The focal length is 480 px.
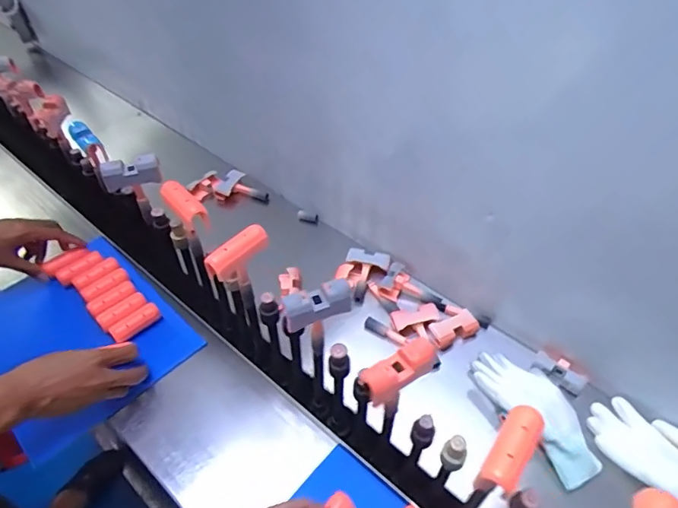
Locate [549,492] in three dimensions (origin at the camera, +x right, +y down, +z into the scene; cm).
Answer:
(27.0, 30.6, 61.8)

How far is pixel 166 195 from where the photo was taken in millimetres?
597

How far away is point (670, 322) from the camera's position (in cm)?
66.5

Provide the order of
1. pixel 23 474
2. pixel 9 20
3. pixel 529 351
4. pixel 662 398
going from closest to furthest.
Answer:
pixel 662 398 → pixel 529 351 → pixel 9 20 → pixel 23 474

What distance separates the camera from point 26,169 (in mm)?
1061

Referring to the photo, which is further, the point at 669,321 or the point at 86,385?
the point at 669,321

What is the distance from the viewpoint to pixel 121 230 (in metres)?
1.384

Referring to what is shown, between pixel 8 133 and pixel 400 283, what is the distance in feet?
3.166

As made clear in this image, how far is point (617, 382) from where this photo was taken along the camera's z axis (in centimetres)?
68.9

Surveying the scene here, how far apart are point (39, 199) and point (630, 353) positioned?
3.836 ft

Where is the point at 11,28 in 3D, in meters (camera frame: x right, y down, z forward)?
(-0.866, -0.596, 1.273)

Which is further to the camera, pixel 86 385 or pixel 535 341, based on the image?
pixel 535 341

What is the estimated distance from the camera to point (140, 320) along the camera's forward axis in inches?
29.36

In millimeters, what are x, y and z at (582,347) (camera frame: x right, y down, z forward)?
(368, 142, 727)

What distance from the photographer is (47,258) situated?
0.823 metres

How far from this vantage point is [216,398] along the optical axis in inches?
32.16

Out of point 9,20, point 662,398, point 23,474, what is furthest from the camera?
point 23,474

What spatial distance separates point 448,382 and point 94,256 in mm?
620

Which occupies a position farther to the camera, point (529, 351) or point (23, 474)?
point (23, 474)

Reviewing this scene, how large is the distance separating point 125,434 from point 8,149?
2.759 ft

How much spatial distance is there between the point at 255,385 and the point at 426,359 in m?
0.448

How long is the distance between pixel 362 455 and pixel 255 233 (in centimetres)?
34.1

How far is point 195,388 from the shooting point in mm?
808
